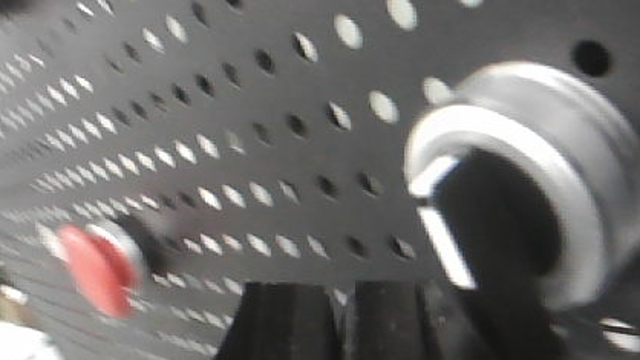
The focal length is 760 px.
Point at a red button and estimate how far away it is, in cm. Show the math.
Pixel: (101, 270)
Endpoints: (59, 230), (127, 298)
Apparent size = sqrt((127 - 59)^2 + (298 - 230)^2) = 96 px
Actual size ≈ 3.6 cm
Distance = focal length * actual size / apparent size = 760 * 3.6 / 96 = 28.5 cm
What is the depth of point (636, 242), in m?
0.110
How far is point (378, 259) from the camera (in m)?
0.179
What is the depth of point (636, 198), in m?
0.106
